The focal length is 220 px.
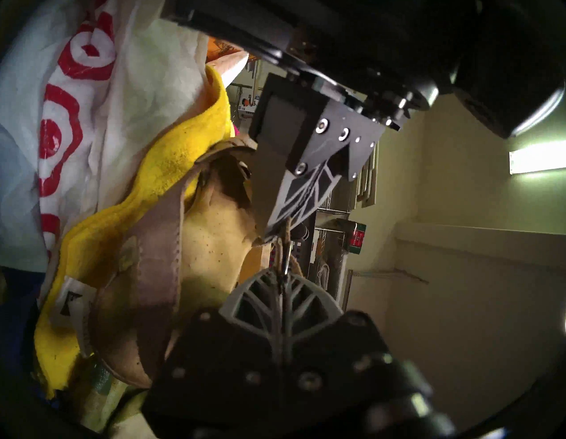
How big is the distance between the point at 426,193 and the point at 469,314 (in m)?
1.55

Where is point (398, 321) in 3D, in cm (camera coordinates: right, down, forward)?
(148.0, 131.4, 261.4)

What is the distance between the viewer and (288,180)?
9.9 cm

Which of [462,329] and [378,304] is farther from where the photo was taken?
[378,304]

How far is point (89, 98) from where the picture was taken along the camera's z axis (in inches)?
2.82

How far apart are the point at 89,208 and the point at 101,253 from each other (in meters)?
0.03

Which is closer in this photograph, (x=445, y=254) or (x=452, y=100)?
(x=445, y=254)

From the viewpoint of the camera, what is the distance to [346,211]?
7.757ft

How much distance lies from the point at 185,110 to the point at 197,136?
1.9 centimetres

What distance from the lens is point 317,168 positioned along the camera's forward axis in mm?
103

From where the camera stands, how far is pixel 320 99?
0.07 metres

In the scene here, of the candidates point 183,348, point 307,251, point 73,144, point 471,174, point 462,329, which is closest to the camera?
point 183,348

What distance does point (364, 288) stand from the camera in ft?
8.82

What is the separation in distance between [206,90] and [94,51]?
0.339 feet

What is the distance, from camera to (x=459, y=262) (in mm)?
1982

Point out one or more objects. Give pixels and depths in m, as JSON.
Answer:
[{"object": "strap", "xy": [282, 266], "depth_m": 0.125}]

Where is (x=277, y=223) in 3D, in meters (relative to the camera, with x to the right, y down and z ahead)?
(-0.003, 0.002, 0.121)

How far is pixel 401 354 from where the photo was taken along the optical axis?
96.06 inches
